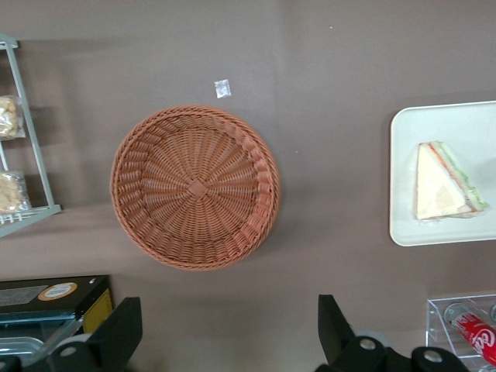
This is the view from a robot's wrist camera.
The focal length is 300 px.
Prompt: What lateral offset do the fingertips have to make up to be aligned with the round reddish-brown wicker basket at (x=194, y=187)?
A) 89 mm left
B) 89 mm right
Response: A

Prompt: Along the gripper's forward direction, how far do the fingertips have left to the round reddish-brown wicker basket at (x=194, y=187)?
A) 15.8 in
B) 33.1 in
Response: A

